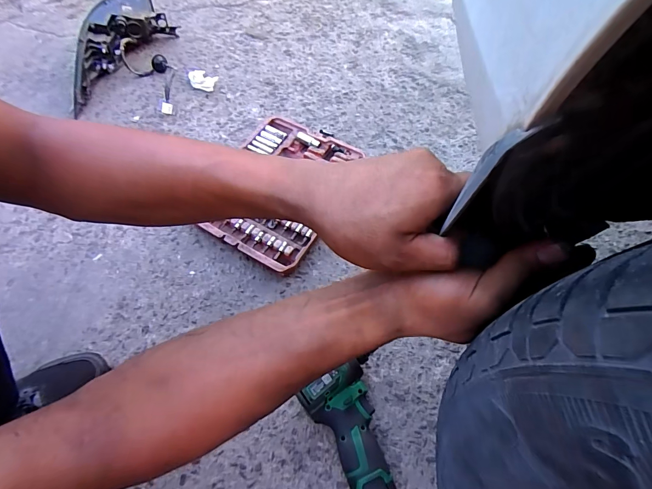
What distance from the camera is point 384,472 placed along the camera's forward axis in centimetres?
43.0

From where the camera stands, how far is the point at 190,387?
0.886ft

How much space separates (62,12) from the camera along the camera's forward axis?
1102 millimetres

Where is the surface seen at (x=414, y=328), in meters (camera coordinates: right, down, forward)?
(0.067, 0.063, 0.263)

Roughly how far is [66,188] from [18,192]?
0.164 ft

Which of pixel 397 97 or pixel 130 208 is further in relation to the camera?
pixel 397 97

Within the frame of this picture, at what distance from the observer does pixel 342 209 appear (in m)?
0.239

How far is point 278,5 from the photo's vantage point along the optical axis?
3.502ft

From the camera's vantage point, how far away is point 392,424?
1.644 feet

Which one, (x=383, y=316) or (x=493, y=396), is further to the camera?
(x=383, y=316)

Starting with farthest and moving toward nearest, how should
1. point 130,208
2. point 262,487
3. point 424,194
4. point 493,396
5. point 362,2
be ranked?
point 362,2 > point 262,487 > point 130,208 > point 424,194 > point 493,396

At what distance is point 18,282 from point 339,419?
0.629m

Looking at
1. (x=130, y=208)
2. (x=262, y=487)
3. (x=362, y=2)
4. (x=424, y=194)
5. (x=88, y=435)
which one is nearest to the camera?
(x=424, y=194)

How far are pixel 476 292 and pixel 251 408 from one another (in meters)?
0.187

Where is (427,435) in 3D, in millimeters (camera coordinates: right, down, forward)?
(143, 268, 492)

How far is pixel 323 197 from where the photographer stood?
0.803 ft

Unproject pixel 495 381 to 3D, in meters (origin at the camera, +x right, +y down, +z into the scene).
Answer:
(0.085, 0.068, 0.175)

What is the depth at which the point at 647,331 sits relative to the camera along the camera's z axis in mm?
98

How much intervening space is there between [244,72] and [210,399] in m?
0.864

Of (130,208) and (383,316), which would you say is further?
(130,208)

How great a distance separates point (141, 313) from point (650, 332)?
0.646m

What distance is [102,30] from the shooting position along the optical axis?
0.866m

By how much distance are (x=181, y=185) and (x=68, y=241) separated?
0.542 m
